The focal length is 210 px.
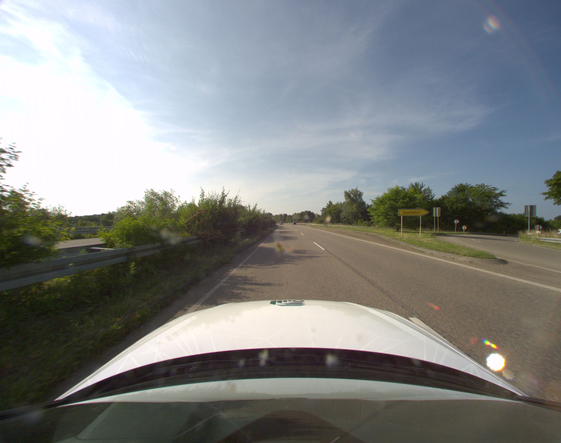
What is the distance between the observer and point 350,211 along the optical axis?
189ft

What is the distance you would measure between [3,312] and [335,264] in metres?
6.98

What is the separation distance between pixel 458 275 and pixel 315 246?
7.16 metres

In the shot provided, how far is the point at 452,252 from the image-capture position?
830 centimetres

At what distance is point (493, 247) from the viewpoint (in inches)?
488

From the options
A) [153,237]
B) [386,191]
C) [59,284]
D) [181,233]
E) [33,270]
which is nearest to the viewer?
[33,270]

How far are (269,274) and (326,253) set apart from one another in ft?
13.3

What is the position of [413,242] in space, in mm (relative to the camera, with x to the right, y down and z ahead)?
(7248, 1236, 11739)

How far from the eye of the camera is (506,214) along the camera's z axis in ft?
169

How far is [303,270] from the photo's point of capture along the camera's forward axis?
6.34 metres

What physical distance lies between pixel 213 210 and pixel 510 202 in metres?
66.3

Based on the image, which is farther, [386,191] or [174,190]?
[174,190]

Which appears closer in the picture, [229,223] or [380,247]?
[229,223]

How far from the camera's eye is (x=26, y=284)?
284cm

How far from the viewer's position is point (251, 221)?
18597 mm

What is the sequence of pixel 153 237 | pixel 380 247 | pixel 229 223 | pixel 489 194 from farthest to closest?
pixel 489 194
pixel 380 247
pixel 229 223
pixel 153 237

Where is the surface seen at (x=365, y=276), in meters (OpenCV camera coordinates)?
(2.19, 1.49, 5.65)

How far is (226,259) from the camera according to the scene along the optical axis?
7.44m

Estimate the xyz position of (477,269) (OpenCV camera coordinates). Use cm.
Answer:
(559, 142, 608)

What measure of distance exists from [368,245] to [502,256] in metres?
5.40

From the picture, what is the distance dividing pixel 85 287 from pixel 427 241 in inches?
546

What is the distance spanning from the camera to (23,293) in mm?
2841

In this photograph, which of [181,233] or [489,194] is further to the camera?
[489,194]
